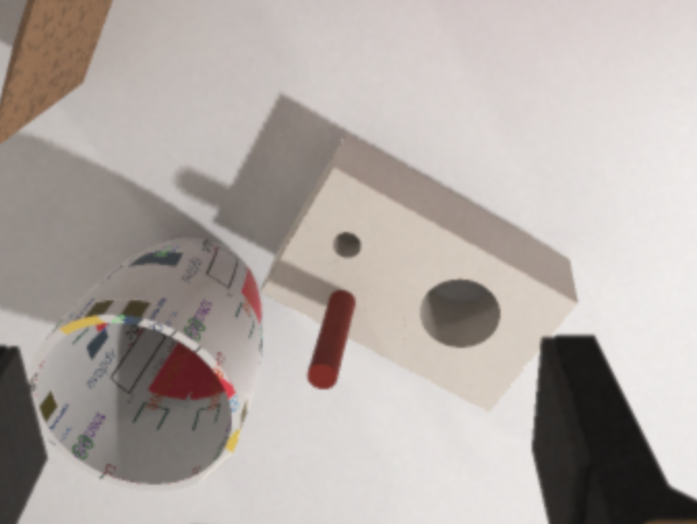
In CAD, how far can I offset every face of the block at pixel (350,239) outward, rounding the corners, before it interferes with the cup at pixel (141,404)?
approximately 0.7 centimetres
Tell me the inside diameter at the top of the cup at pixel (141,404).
approximately 7.4 centimetres
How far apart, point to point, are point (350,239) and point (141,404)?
approximately 11.7 centimetres
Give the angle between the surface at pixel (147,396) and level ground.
approximately 82 degrees
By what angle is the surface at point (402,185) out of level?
approximately 90 degrees
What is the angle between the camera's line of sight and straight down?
approximately 30 degrees
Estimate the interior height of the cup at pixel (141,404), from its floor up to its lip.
approximately 8.2 centimetres
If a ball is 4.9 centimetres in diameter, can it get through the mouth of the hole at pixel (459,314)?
no
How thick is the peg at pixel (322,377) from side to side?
approximately 1.1 centimetres
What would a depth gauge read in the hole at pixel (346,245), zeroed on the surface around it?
approximately 1.2 centimetres
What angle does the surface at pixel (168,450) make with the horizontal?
approximately 88 degrees
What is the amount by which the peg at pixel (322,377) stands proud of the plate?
approximately 5.1 centimetres
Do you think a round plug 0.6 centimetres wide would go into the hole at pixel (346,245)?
yes
